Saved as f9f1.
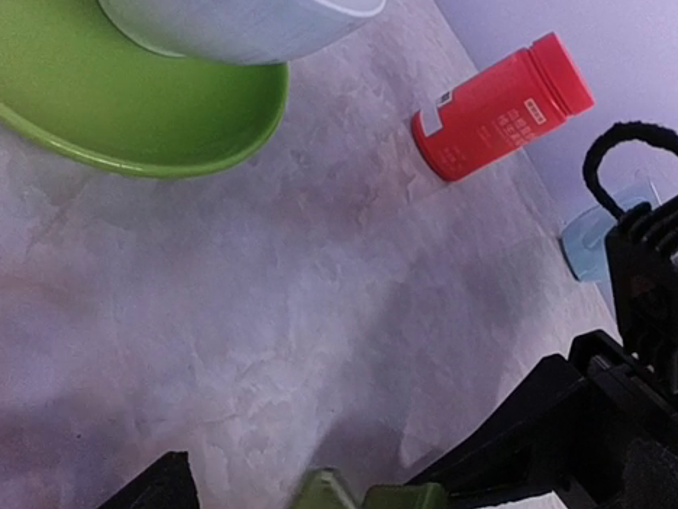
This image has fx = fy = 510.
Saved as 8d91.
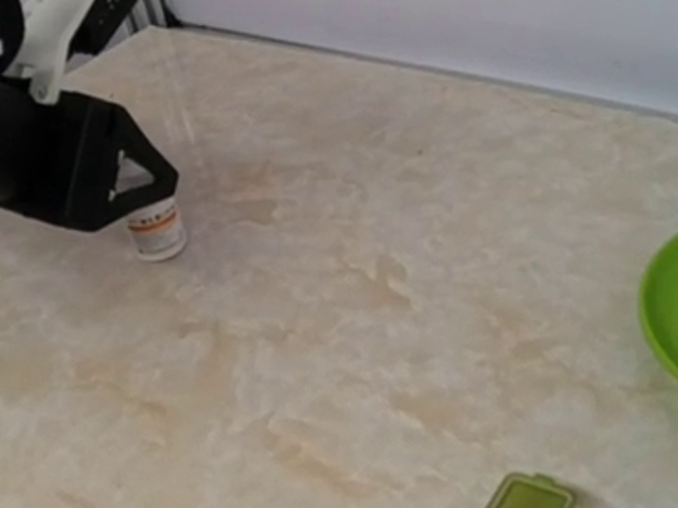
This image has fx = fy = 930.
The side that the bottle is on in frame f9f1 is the right.
